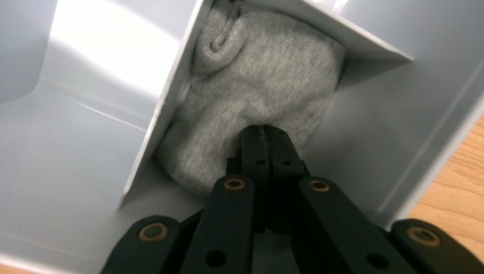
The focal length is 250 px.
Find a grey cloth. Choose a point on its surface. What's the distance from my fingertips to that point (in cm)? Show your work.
Where the fingertips would meet: pixel (261, 151), depth ≈ 11.2 cm
Grey cloth: pixel (266, 69), depth ≈ 8.7 cm
Forward = object depth - fingertip depth = 8.7 - 11.2 = -2.5 cm
Right of the fingertips ≈ 0.0 cm
Down from the fingertips ≈ -3.0 cm
Total distance = √(forward² + right² + down²) = √((-2.5)² + 0.0² + (-3.0)²) = 3.9 cm
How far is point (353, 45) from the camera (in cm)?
8.3
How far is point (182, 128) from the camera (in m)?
0.101
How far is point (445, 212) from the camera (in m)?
0.159
